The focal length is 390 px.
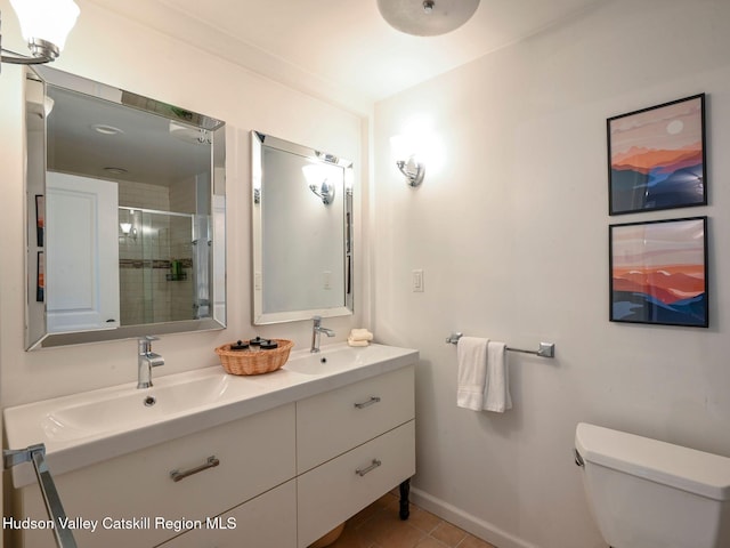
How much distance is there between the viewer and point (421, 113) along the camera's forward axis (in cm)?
212

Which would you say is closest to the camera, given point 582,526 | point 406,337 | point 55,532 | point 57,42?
point 55,532

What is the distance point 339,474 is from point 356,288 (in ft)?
3.44

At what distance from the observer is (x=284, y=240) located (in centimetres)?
201

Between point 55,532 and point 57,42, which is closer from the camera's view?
point 55,532

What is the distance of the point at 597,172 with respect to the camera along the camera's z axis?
1.53 metres

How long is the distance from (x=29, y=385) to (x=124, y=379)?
275 mm

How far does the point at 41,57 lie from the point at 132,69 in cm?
57

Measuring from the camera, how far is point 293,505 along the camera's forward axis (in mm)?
1425

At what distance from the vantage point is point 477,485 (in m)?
1.90

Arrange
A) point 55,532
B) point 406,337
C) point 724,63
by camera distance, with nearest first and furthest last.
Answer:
point 55,532 → point 724,63 → point 406,337

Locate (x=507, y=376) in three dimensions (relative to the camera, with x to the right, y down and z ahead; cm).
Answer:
(64, 46, 175)

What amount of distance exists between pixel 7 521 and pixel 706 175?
7.70 feet

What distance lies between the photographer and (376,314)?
2.38m

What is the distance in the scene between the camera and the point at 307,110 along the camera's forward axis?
2098 mm

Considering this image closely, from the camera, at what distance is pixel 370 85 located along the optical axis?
215 cm

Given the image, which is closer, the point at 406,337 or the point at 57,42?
the point at 57,42

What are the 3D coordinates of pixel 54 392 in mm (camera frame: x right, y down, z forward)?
(-1037, 394, 1304)

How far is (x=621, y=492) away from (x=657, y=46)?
1.53 metres

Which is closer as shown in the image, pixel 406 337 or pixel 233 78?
pixel 233 78

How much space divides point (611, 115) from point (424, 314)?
1.20 m

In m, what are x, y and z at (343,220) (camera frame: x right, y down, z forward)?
(-0.12, -0.31, 2.29)

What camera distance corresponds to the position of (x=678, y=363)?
1.37 m
